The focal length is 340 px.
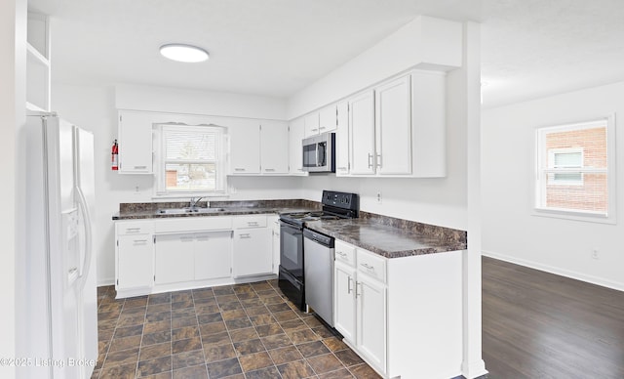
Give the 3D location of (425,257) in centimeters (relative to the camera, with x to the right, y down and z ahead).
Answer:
(75, 45, 227)

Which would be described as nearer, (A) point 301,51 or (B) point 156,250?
(A) point 301,51

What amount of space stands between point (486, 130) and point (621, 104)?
1.80 metres

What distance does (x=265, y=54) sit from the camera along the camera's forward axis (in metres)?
3.10

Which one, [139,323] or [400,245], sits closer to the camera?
[400,245]

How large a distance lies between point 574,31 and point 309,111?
2561mm

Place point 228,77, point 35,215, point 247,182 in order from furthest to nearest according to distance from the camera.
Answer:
point 247,182 > point 228,77 > point 35,215

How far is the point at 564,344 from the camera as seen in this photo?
2.75 meters

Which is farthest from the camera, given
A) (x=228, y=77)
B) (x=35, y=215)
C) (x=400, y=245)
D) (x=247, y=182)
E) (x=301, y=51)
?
(x=247, y=182)

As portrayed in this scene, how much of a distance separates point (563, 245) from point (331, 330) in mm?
3585

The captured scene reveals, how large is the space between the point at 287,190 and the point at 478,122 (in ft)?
10.6

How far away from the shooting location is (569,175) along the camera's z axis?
463 centimetres

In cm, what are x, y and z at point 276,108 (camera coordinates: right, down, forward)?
(-50, -113, 483)

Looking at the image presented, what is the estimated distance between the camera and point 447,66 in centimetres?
243

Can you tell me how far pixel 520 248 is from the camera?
5.13 meters

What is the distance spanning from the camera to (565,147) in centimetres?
465

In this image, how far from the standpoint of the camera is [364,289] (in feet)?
7.96

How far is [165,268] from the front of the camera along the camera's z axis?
157 inches

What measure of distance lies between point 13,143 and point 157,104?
9.52 feet

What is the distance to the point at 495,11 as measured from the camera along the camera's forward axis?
2254 mm

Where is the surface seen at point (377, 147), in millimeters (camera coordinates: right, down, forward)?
(550, -355, 2871)

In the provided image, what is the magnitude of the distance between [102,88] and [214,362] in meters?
3.57

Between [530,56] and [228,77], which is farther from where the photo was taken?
[228,77]
